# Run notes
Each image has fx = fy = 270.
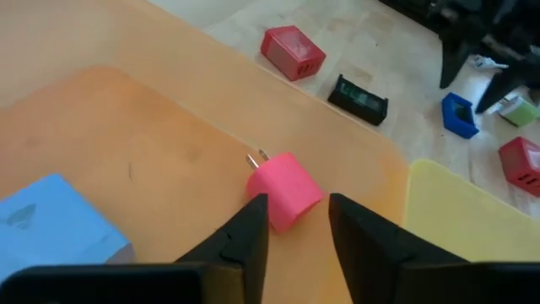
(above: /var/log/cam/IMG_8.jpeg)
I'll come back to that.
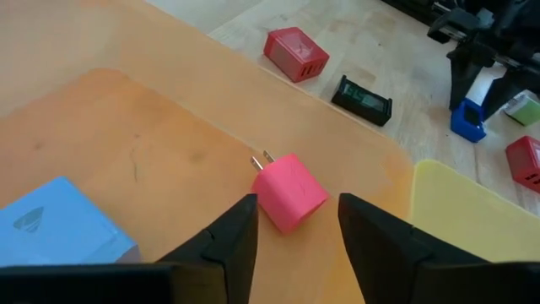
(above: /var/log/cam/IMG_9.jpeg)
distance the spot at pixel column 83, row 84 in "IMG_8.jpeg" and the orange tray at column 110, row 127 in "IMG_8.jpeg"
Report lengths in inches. 1.9
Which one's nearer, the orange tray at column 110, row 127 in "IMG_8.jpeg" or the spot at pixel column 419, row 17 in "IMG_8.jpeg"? orange tray at column 110, row 127 in "IMG_8.jpeg"
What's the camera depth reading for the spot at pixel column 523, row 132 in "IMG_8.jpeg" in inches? 15.3
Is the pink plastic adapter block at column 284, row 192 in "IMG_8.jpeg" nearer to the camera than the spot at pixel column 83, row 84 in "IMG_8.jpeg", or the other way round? pink plastic adapter block at column 284, row 192 in "IMG_8.jpeg"
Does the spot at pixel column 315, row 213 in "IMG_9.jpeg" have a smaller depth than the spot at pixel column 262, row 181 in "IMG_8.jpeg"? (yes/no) No
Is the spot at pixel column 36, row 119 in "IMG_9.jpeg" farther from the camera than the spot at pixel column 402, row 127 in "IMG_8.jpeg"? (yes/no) No
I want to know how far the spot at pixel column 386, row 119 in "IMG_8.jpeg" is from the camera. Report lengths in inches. 12.1
